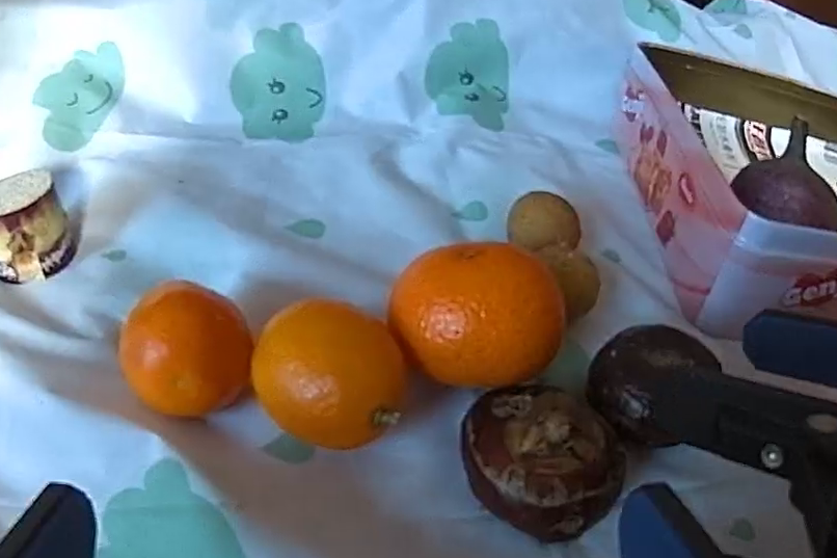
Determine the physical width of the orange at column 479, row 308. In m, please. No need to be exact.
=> 0.04 metres
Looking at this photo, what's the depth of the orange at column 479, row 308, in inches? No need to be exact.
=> 6 inches
